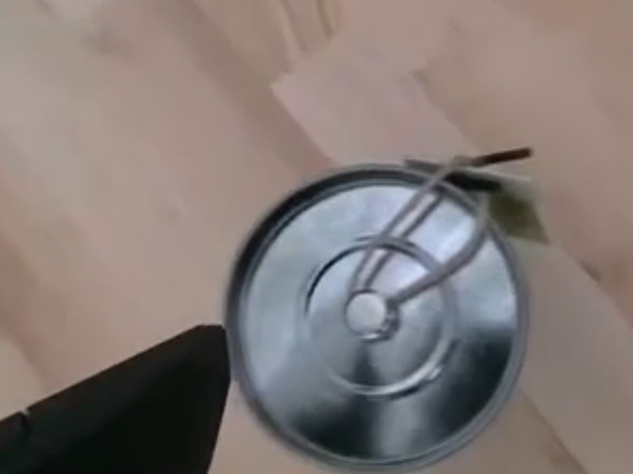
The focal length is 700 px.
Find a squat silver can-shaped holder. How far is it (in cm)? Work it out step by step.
Location: (375, 302)
Edge pixels: (367, 166), (386, 473)
Size in the image = sqrt((386 - 367)^2 + (473 - 166)^2) = 308 px
Actual size ≈ 7.6 cm
Depth = focal length * actual size / size in the image = 700 * 7.6 / 308 = 17.3 cm
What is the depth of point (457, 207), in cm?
17.4
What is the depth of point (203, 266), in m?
0.270
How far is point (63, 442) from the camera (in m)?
0.069
